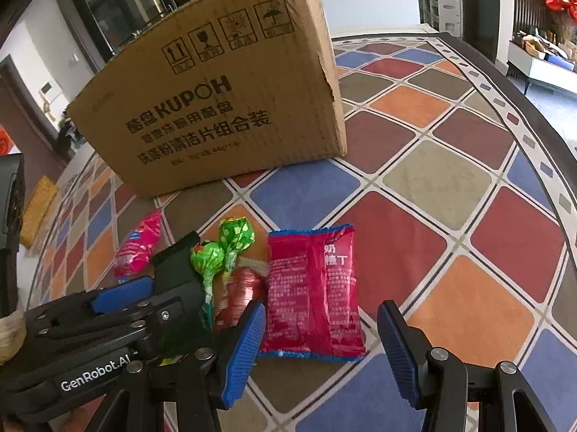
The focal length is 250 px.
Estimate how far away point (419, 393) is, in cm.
6.2
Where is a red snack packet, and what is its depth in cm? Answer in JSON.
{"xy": [312, 310], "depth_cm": 12.1}
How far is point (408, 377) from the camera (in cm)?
7.1
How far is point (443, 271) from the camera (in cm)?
13.2
